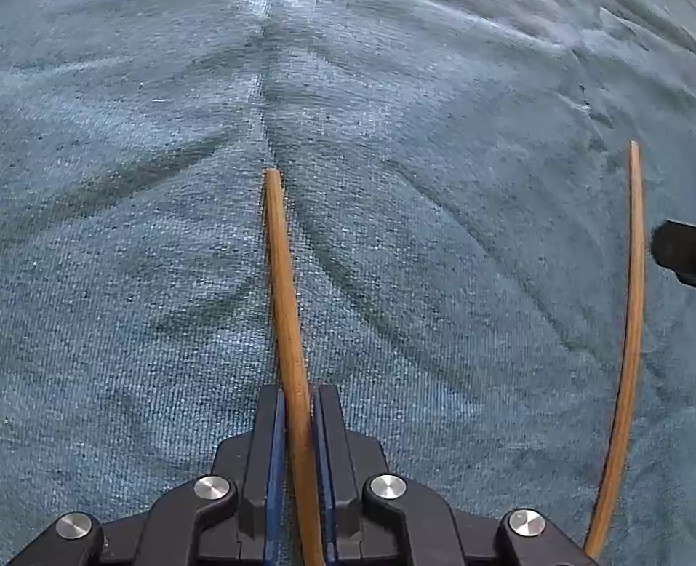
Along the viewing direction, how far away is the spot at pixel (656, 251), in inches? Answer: about 5.7 inches
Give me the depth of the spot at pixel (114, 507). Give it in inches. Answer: about 4.1 inches
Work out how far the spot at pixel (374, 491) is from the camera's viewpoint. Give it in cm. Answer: about 7.7 centimeters
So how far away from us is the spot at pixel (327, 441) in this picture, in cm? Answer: about 9.2 centimeters
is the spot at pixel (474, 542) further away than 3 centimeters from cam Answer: yes
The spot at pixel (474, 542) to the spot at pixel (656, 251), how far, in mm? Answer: about 138 millimeters
